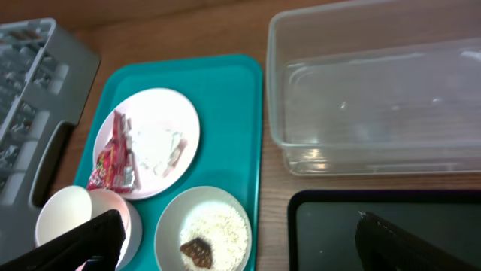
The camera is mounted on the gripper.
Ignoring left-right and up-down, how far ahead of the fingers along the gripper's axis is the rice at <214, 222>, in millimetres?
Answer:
170 mm
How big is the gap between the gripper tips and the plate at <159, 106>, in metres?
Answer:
0.360 m
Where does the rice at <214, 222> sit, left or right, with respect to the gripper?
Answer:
left
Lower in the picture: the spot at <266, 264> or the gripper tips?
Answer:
the spot at <266, 264>
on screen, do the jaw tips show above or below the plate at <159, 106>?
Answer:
below
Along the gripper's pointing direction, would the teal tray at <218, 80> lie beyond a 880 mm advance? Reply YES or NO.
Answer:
NO
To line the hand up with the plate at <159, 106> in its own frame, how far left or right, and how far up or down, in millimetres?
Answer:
left: 137 mm, down: 59 mm
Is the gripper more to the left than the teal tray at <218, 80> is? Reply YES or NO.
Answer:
NO
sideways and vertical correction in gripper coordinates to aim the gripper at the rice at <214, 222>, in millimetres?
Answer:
left: 32 mm, down: 166 mm
